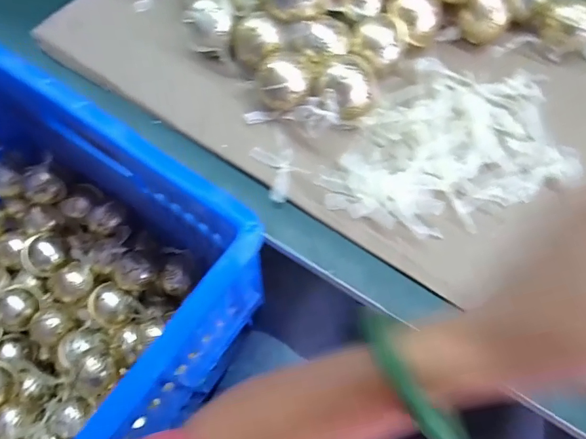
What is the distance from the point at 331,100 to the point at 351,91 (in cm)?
2.4

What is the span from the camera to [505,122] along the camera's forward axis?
414mm

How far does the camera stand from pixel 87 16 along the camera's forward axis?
0.474 meters

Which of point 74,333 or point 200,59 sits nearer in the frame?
point 200,59

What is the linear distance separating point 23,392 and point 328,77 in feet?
1.903

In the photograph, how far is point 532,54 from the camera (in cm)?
46.5

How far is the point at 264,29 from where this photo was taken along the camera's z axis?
0.418 meters

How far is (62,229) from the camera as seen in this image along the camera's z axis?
645 millimetres

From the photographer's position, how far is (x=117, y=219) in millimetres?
606

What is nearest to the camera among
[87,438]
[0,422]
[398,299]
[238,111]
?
[87,438]

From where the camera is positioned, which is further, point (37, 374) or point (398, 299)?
point (37, 374)

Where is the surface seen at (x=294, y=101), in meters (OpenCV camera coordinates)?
(0.002, -0.110, 0.398)

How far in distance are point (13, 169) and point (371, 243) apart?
20.87 inches

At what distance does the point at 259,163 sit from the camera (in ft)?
1.344

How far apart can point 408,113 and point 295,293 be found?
0.254 metres

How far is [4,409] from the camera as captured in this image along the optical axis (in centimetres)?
56.4

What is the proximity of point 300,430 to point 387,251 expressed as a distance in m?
0.169

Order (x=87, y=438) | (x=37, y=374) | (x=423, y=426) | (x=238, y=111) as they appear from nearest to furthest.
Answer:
1. (x=423, y=426)
2. (x=87, y=438)
3. (x=238, y=111)
4. (x=37, y=374)

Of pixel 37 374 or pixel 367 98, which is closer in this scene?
pixel 367 98

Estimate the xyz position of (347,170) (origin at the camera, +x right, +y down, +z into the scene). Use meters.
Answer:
(0.050, -0.044, 0.390)

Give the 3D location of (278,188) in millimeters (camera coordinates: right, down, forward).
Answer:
(-14, -29, 397)

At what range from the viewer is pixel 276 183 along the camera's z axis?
1.308 feet

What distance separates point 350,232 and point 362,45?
19.0 centimetres
